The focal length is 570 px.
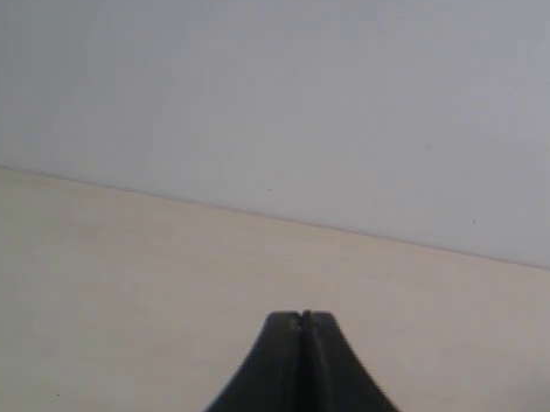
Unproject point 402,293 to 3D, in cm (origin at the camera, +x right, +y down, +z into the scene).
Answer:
(13.1, 9.0, 58.9)

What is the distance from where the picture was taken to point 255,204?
699 millimetres

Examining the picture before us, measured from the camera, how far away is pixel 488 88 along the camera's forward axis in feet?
1.987

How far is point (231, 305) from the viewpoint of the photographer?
0.522 meters

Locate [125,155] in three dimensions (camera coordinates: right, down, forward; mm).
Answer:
(-176, -59, 687)

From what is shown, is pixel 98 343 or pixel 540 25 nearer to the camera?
pixel 98 343

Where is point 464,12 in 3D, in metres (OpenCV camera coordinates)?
(0.191, -0.196, 0.574)

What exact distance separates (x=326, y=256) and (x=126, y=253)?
0.697ft

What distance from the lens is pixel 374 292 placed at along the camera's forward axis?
22.93 inches

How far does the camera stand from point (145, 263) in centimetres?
56.5

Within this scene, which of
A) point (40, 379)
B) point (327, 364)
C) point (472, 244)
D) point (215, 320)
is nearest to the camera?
point (327, 364)

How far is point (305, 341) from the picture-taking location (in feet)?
0.330

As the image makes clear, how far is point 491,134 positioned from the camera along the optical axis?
629 mm

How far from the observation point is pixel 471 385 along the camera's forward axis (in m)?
0.472

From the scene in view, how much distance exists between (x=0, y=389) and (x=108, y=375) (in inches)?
2.66

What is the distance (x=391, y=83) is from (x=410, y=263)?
0.204 metres

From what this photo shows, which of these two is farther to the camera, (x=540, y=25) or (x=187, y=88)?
(x=187, y=88)

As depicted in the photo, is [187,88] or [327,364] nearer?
[327,364]

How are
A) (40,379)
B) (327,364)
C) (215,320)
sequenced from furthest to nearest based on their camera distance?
(215,320)
(40,379)
(327,364)

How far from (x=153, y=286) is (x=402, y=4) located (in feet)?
1.212

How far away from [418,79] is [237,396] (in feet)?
1.881

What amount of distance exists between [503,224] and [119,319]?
0.451 meters

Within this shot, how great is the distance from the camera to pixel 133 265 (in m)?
0.559
